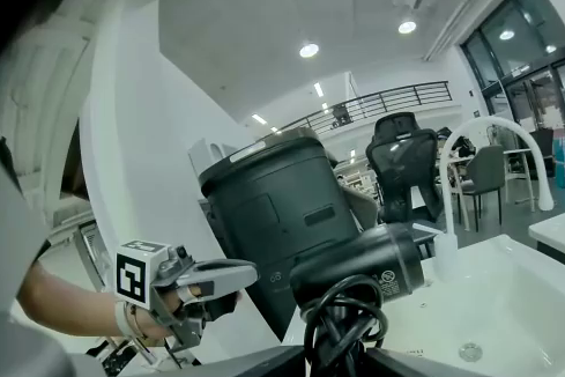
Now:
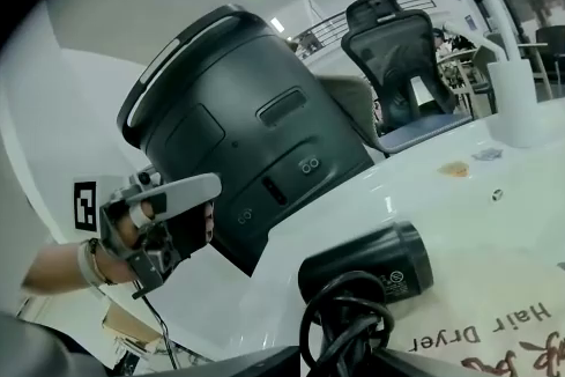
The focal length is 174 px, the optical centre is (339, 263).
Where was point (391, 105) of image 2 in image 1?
[392, 204]
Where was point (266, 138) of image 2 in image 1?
[305, 233]
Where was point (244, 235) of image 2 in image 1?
[270, 289]
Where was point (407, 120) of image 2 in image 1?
[402, 219]
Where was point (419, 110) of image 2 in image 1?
[412, 212]
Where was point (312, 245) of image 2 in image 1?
hidden
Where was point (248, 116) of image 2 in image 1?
[297, 215]
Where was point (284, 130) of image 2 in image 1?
[317, 231]
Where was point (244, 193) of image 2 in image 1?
[280, 262]
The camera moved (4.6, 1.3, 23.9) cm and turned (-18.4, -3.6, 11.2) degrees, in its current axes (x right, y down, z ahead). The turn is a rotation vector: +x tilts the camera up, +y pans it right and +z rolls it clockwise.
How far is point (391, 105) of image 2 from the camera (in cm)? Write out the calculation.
Same point in image 1: (392, 204)
Lens distortion: too large to triangulate
Depth ~ 79.1 cm
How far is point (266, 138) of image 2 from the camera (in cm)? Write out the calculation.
Same point in image 1: (305, 233)
Lens distortion: too large to triangulate
Depth ~ 35.1 cm
